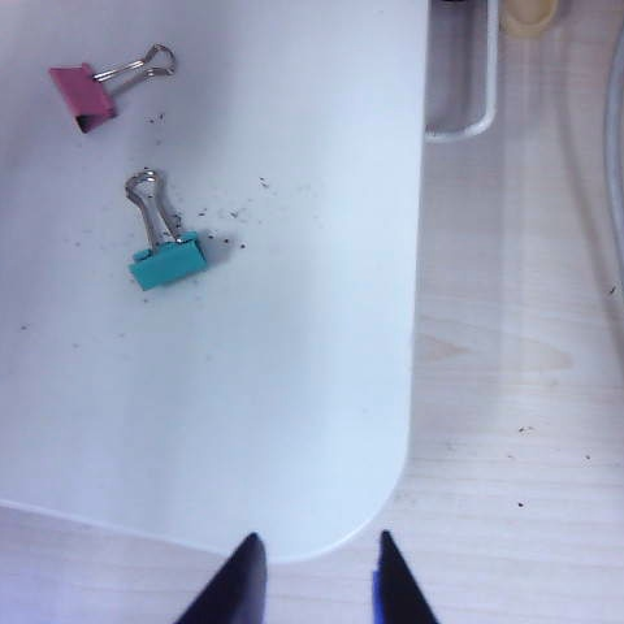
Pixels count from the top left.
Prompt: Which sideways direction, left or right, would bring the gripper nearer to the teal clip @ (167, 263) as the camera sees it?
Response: left

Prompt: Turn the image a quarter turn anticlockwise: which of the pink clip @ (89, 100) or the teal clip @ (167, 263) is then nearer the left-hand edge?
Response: the pink clip

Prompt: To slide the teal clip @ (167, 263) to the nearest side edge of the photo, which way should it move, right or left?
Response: left

